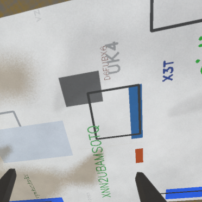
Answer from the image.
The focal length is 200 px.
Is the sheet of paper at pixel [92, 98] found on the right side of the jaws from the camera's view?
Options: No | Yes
Yes
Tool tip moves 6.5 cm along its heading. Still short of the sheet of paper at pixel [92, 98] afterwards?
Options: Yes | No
No
